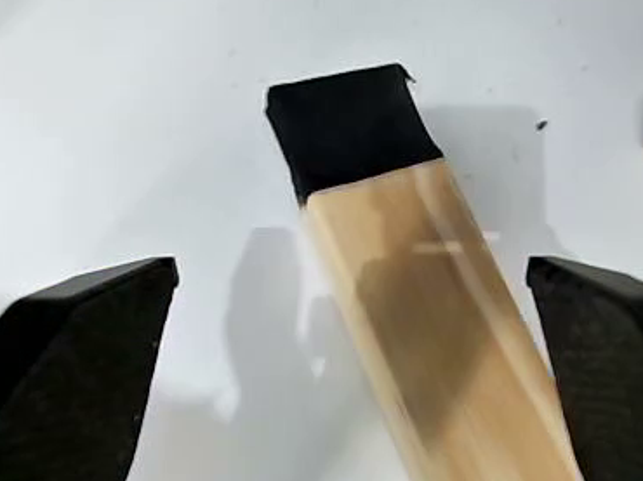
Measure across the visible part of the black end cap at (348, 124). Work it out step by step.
Real span ~ 4.1 cm
Endpoints: (278, 147), (413, 103)
Span in pixels = sqrt((413 - 278)**2 + (147 - 103)**2) = 142 px
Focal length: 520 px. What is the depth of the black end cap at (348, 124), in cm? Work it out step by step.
Distance from the camera = focal length * real span / span in pixels = 520 * 4.1 / 142 = 15.0 cm
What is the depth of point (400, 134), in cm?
15.0
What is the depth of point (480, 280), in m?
0.12
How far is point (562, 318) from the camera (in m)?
0.09
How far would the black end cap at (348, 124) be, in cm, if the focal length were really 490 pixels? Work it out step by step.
Distance from the camera = focal length * real span / span in pixels = 490 * 4.1 / 142 = 14.1 cm
